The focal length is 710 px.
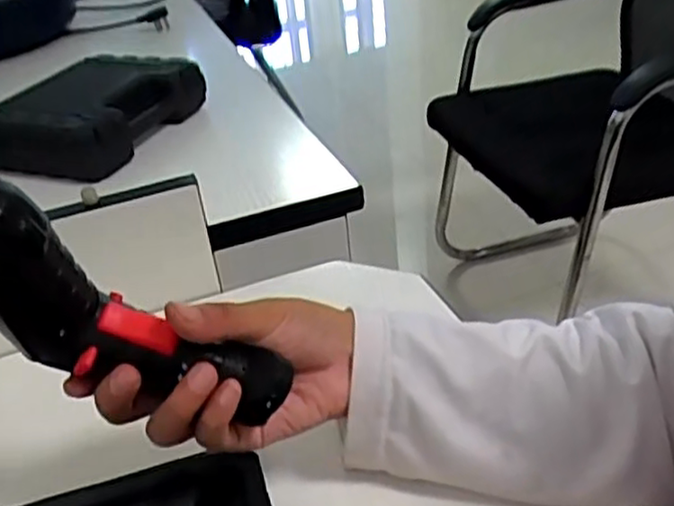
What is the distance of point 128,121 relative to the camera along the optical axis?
0.71 metres

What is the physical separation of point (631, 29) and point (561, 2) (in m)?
0.15

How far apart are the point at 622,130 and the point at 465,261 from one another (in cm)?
72.0

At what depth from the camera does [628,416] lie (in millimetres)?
354

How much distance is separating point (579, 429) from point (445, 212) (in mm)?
1299

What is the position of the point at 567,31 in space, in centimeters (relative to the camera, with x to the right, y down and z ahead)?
(48.3, -46.4, 151.2)

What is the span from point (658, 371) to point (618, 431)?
40 mm

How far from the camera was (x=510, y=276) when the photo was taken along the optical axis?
5.461ft

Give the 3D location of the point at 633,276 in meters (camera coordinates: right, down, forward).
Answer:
(0.706, 0.057, 1.717)

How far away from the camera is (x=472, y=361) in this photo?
36.7cm

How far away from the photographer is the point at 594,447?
13.98 inches

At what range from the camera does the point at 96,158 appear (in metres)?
0.70

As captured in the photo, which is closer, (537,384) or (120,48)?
(537,384)

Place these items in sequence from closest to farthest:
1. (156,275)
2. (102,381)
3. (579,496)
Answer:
1. (102,381)
2. (579,496)
3. (156,275)

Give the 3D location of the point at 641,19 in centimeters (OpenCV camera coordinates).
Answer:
(62.1, -47.7, 147.5)

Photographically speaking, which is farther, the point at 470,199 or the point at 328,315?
the point at 470,199

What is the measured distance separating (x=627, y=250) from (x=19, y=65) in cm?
132.7

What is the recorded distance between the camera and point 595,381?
362 millimetres

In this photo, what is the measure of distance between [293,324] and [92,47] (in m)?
0.97

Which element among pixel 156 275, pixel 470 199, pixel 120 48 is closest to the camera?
pixel 156 275

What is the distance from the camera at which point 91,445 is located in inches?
15.93

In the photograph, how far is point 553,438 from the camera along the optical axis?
1.178 feet

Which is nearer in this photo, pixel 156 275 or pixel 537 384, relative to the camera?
pixel 537 384
